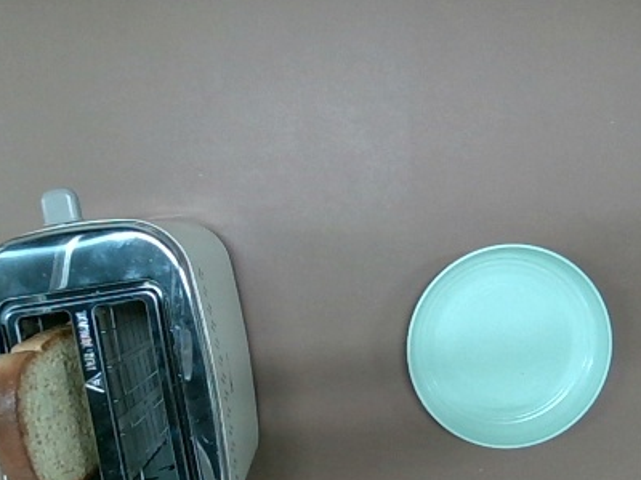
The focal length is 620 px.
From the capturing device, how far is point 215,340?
1.500ft

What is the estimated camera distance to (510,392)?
23.41 inches

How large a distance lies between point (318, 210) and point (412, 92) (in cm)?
14.4

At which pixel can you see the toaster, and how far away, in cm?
(209, 367), 42.7 cm

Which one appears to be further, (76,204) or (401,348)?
(401,348)

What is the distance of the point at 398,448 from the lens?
1.982ft

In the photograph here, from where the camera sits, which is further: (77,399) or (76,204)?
(76,204)

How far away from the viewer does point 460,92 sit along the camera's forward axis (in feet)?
1.955

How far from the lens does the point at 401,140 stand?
59.8 cm

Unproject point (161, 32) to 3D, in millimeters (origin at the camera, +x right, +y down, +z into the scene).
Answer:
(-148, -193, 601)

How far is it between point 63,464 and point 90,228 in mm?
158

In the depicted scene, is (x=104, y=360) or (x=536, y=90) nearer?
(x=104, y=360)

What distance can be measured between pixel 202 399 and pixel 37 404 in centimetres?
10.3

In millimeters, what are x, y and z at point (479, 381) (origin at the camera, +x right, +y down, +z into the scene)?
(157, 139, 595)

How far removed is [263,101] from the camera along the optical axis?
600mm

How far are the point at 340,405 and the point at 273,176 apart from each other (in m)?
0.233

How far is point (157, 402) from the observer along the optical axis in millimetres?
462

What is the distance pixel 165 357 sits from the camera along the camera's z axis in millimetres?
424
